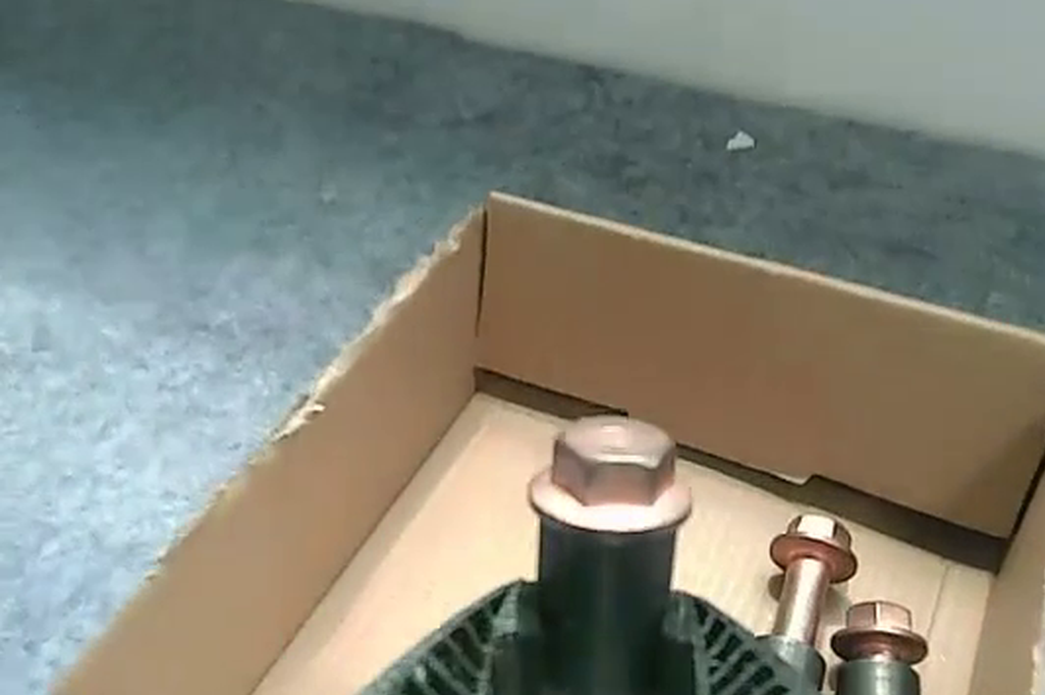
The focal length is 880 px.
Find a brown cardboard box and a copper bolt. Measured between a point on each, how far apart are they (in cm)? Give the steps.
Brown cardboard box: at (932, 421), depth ≈ 20.7 cm
Copper bolt: at (814, 552), depth ≈ 20.3 cm
Offset across the image ≈ 4.1 cm
Depth offset = 20.7 - 20.3 = 0.4 cm
Straight-line distance = sqrt(offset across the image^2 + depth offset^2) = sqrt(4.1^2 + 0.4^2) = 4.1 cm
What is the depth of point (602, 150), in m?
0.334
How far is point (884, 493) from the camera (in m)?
0.221
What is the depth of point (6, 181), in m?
0.330
